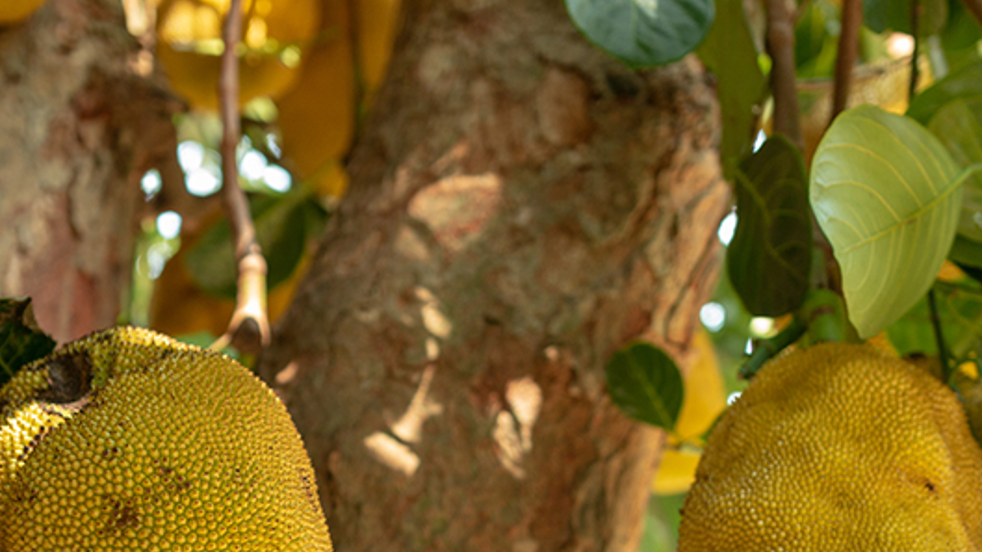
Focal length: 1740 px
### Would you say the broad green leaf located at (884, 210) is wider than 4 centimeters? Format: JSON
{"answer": true}

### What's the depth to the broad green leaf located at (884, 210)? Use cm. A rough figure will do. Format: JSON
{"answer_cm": 101}

